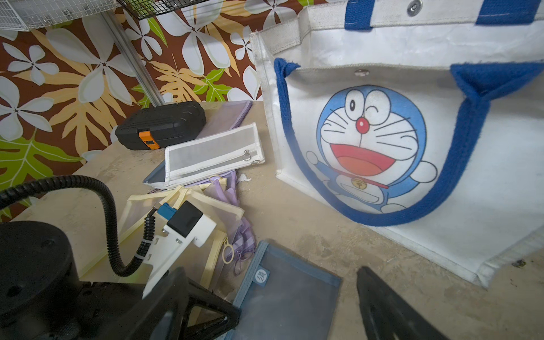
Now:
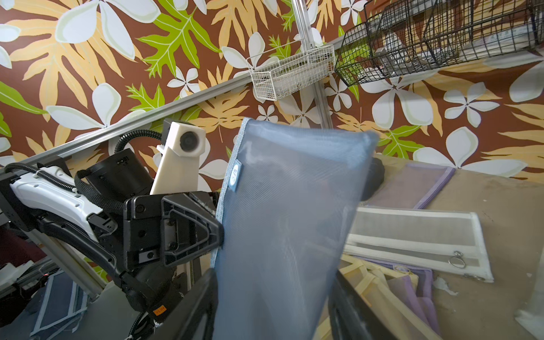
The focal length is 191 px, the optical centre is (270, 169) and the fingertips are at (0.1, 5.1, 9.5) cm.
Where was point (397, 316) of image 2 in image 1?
[208, 207]
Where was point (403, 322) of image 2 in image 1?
[210, 208]
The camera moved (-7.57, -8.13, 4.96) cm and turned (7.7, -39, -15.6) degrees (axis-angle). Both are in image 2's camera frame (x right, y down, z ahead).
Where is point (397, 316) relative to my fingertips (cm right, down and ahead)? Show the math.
Match in image 1: (208, 207)
Lens distortion: small, but non-square pixels can throw off triangulation
Depth by eye ≈ 24.8 cm
Right of the camera ≈ 16.5 cm
Down from the camera ≈ 17.8 cm
Offset = (right, down, depth) - fingertips = (16.5, 17.8, 24.8) - (0.1, 5.1, 9.5) = (16.4, 12.7, 15.3) cm
Between the fingers? no
